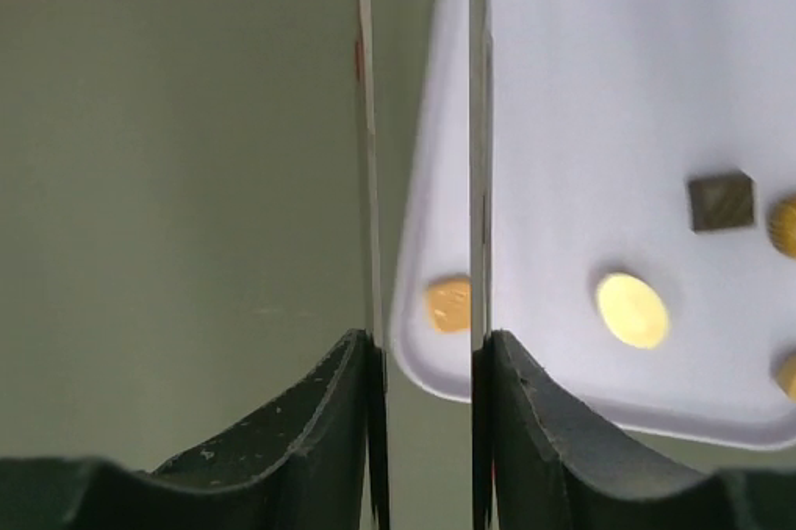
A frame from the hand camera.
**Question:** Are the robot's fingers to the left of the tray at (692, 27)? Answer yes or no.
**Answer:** yes

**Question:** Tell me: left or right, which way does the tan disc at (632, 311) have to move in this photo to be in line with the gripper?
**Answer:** left

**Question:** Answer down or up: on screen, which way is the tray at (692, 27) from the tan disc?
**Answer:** up

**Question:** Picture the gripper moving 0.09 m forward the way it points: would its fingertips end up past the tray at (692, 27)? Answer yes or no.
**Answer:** no

